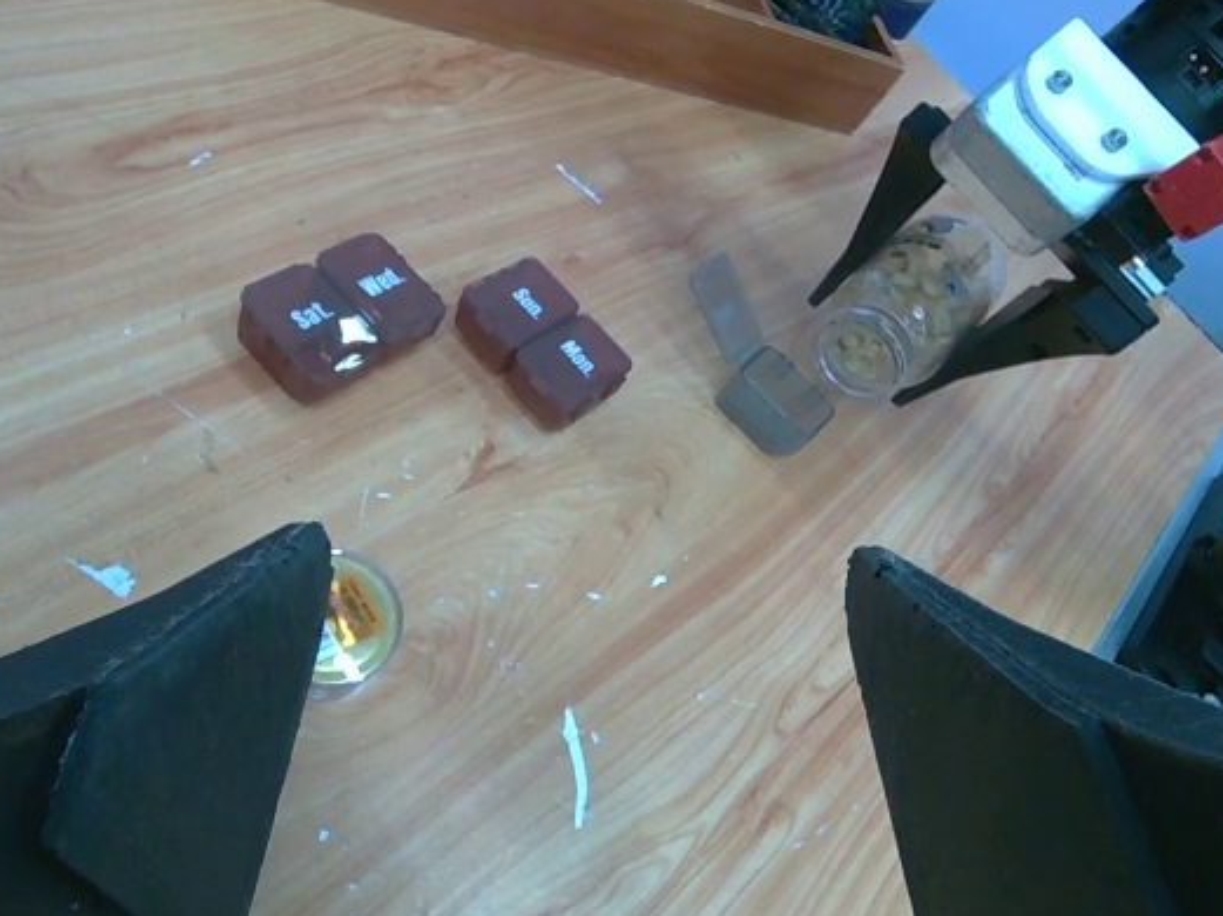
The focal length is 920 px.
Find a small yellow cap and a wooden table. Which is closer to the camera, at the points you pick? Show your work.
Small yellow cap: pixel (357, 614), depth ≈ 24.7 cm
Wooden table: pixel (62, 109), depth ≈ 30.8 cm
Comparison: 24.7 < 30.8
Closer to the camera: small yellow cap
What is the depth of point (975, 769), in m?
0.10
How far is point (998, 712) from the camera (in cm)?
9.3
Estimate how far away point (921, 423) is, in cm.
41.9
